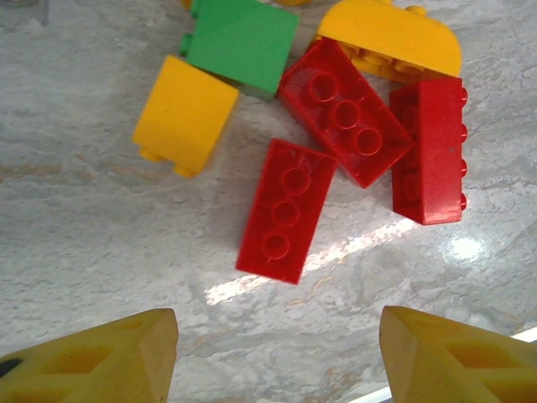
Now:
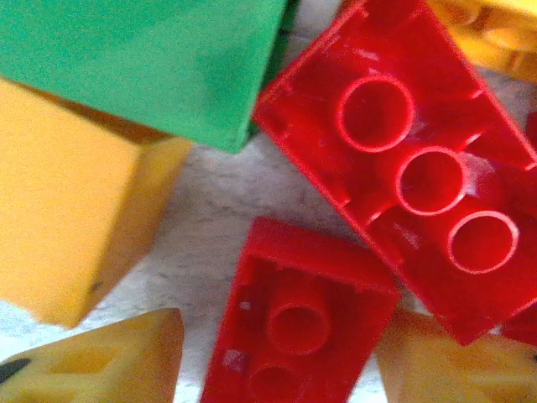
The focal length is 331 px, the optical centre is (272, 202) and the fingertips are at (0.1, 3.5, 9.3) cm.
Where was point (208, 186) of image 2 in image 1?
[245, 128]
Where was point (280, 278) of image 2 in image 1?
[288, 158]
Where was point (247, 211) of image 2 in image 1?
[264, 141]
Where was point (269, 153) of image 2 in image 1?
[275, 111]
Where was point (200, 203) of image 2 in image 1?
[240, 137]
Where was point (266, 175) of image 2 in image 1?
[273, 122]
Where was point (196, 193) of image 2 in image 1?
[239, 132]
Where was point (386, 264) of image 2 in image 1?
[332, 150]
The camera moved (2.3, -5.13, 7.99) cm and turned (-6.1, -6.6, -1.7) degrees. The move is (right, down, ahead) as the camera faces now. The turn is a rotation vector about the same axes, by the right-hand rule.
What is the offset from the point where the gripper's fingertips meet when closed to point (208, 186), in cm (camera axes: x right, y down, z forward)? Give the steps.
Match in image 1: (245, 128)
Lens distortion: small
Without the rotation = (245, 128) rotated by (6.1, 6.6, 1.7) degrees = (286, 90)
Shift in y = 90 − 186 = -96 px
Pixels from centre = 90 − 202 = -112 px
Depth = (focal length × move down − pixels from centre × move ahead) / shift = (331 × (-5.13) − (-112) × 7.99) / (-96) = (-1698.03 − (-894.88)) / (-96) = -803.15 / (-96) = 8.4 cm
Right of the camera = (x − centre x) × depth / focal length = (208 − 272) × 8.4 / 331 = -1.6 cm
Down from the camera = (y − centre y) × depth / focal length = (186 − 202) × 8.4 / 331 = -0.4 cm
From the fingertips = (right, down, depth) − fingertips = (-1.6, -0.4, 8.4) − (0.1, 3.5, 9.3) = (-1.7, -3.9, -0.9) cm
Would closing now pinch that exact spot? no
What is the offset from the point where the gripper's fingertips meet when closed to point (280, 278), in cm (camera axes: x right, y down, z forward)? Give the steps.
Match in image 1: (288, 158)
Lens distortion: small
Without the rotation = (288, 158) rotated by (6.1, 6.6, 1.7) degrees = (329, 122)
Shift in y = 122 − 278 = -156 px
Pixels from centre = 122 − 202 = -80 px
Depth = (focal length × move down − pixels from centre × move ahead) / shift = (331 × (-5.13) − (-80) × 7.99) / (-156) = (-1698.03 − (-639.2)) / (-156) = -1058.83 / (-156) = 6.8 cm
Right of the camera = (x − centre x) × depth / focal length = (280 − 272) × 6.8 / 331 = 0.2 cm
Down from the camera = (y − centre y) × depth / focal length = (278 − 202) × 6.8 / 331 = 1.6 cm
From the fingertips = (right, down, depth) − fingertips = (0.2, 1.6, 6.8) − (0.1, 3.5, 9.3) = (0.1, -1.9, -2.5) cm
Would closing now pinch that exact spot? no
